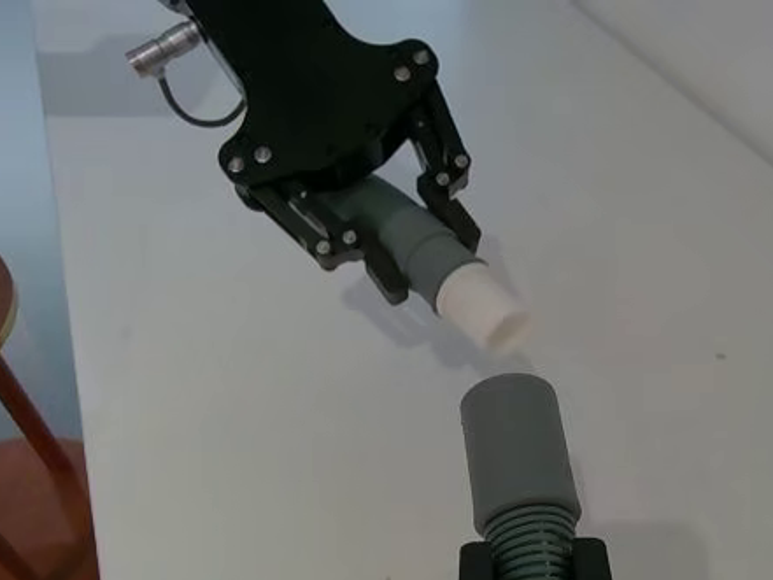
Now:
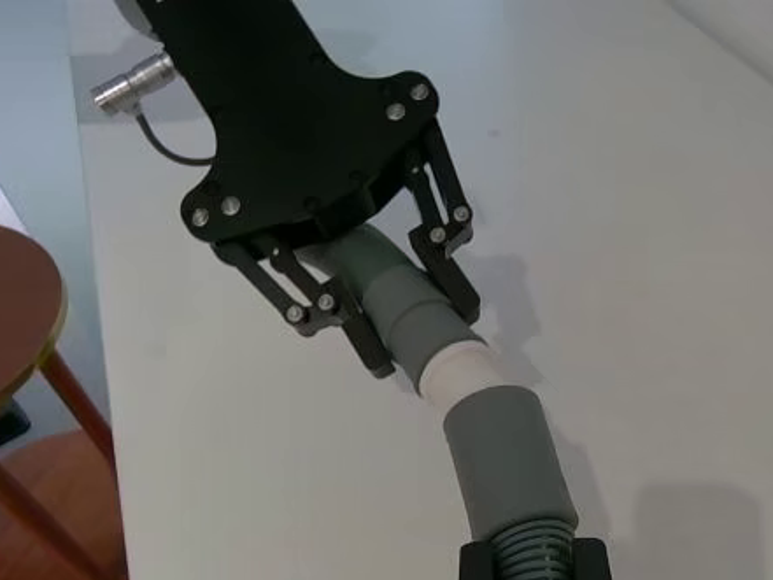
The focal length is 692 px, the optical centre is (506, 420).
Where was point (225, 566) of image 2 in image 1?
[189, 529]
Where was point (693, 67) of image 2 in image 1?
[632, 95]
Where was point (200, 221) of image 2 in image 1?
moved
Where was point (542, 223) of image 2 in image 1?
[492, 228]
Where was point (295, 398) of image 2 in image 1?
[257, 379]
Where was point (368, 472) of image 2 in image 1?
[327, 446]
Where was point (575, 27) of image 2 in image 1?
[525, 54]
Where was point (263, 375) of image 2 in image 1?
[227, 358]
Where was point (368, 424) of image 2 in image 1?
[327, 404]
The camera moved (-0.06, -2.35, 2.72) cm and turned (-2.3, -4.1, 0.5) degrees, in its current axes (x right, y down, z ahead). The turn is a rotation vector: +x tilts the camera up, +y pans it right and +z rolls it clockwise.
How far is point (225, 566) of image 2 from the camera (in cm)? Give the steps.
Match in image 1: (189, 529)
Lens distortion: small
With the camera's turn undone = (189, 529) rotated by (2.3, 4.1, -0.5) degrees = (249, 500)
Shift in y = 500 - 566 = -66 px
Pixels from centre = 500 - 420 = 80 px
Depth = (focal length × move down - pixels from centre × move ahead) / shift = (692 × (-2.35) - 80 × 2.72) / (-66) = (-1626.2 - 217.6) / (-66) = -1843.8 / (-66) = 27.9 cm
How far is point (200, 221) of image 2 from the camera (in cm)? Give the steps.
Match in image 1: it moved, so can't triangulate
Estimated depth ≈ 19.6 cm
